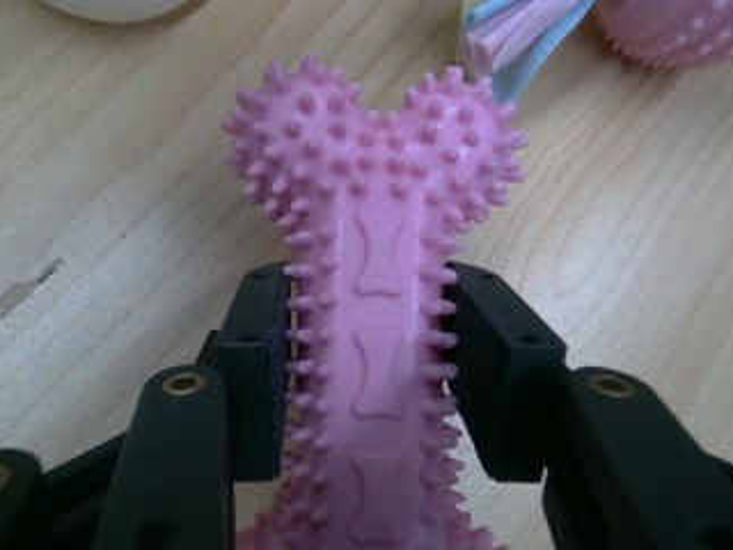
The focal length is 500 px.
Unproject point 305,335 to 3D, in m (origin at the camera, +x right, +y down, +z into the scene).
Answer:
(-0.010, 0.010, 0.084)

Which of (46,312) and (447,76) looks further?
(46,312)

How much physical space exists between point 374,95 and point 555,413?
103mm

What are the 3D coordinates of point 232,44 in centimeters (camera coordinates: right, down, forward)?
(-3.9, -6.6, 14.0)

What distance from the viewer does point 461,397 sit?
91mm

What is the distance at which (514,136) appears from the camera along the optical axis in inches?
3.89

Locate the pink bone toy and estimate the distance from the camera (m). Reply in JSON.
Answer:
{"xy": [372, 285], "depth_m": 0.085}

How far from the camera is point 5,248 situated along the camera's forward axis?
0.382 feet

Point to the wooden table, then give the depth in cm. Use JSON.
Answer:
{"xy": [5, 173], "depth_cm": 12.0}

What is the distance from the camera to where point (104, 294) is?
0.391 feet

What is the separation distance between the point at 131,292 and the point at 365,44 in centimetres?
9.8

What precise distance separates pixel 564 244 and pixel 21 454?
13.7 centimetres

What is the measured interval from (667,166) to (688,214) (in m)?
0.016

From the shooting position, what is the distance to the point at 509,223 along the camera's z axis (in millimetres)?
145

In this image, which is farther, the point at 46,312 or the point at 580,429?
the point at 46,312

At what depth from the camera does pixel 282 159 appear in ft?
0.296

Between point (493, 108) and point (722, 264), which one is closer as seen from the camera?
point (493, 108)

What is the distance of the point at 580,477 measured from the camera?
0.070 m

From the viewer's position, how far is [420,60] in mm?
151
